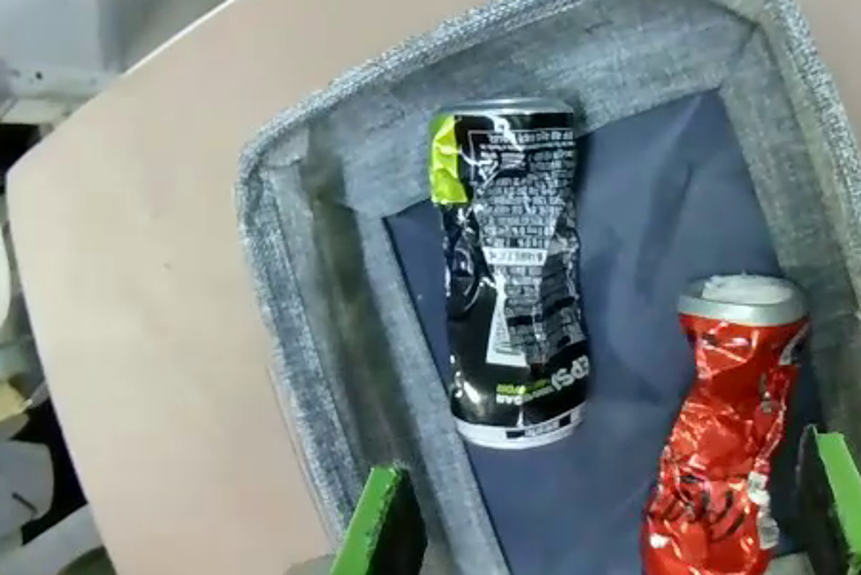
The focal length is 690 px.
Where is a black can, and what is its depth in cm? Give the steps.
Location: (510, 274)
Edges: (502, 101), (517, 448)
Span in the image = √((517 - 502)² + (448 - 101)²) = 347 px
Physical span ≈ 13.1 cm
Distance from the camera = focal length × physical span / span in the image = 690 × 13.1 / 347 = 26.0 cm
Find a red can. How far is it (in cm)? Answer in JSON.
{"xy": [722, 436], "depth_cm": 24.4}
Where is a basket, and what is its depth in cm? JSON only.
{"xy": [281, 255], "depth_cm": 27.5}
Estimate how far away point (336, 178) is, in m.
0.305
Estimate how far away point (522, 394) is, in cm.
25.5
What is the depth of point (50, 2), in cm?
144.4
